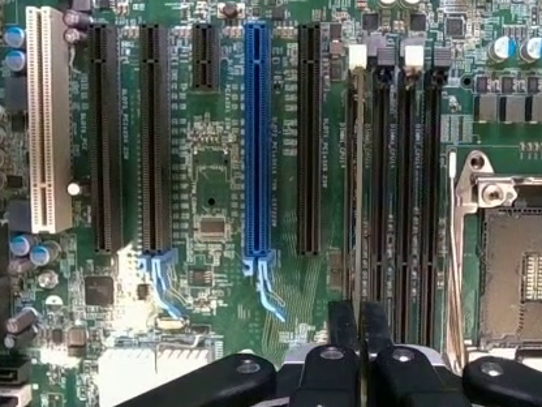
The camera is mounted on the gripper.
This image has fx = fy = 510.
> please estimate depth for the surface at (248, 386)
In centimeters, please. Round it. Spell it out.
ten centimetres
> Estimate the real-world distance between the surface at (4, 363) and the surface at (153, 179). In centimeters, please. Round it. Spell it out.
ten centimetres
> How far does the surface at (159, 168) lie from the point of view of this shot, in centimeters? Round it. Spell it out.
twenty centimetres
> How far apart are the surface at (120, 325) and the surface at (159, 168) in real space, point to point, in centimeters? Round it. Spell it out.
seven centimetres
> Give the depth of the surface at (388, 58) relative to the camera. In centimeters, please. Round it. Spell it out.
eighteen centimetres
> Let me know whether the surface at (52, 265) is farther from the camera than 17 centimetres. (Y/N)
Y
> Next, the distance between the surface at (248, 386) and the surface at (388, 58). In centimeters, please. Round it. Spell it out.
thirteen centimetres
